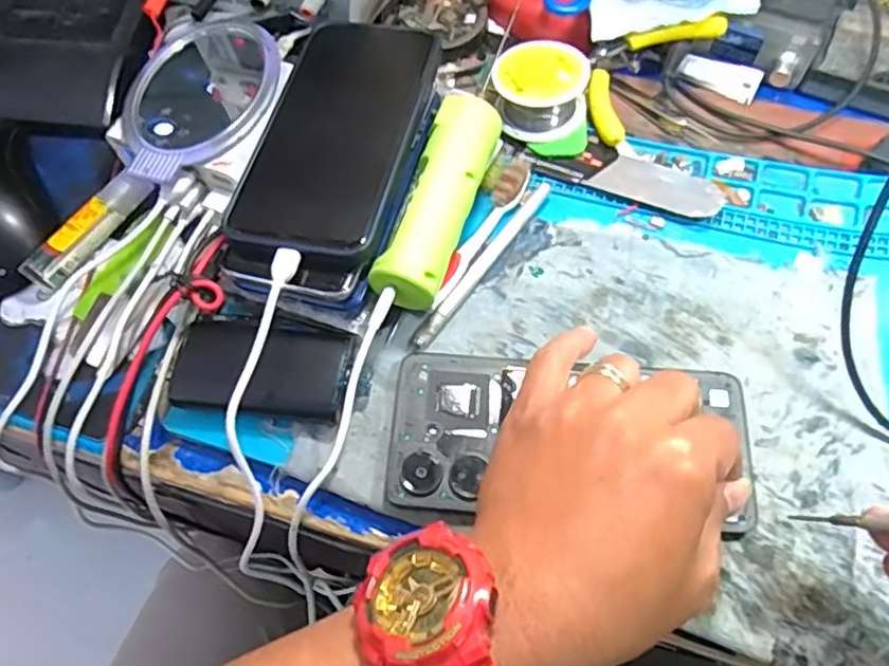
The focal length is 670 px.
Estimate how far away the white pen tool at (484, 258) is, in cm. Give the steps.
Opposite edges: (546, 183), (414, 348)
Real size parallel to the image plane: about 11.6 cm
Apparent size = sqrt((546 - 414)^2 + (348 - 183)^2) = 211 px
Distance = focal length * real size / apparent size = 670 * 11.6 / 211 = 36.8 cm
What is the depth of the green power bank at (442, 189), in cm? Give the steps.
Opposite edges: (482, 97), (394, 304)
Real size parallel to the image plane: about 12.1 cm
Apparent size = sqrt((482 - 394)^2 + (304 - 97)^2) = 225 px
Distance = focal length * real size / apparent size = 670 * 12.1 / 225 = 36.0 cm
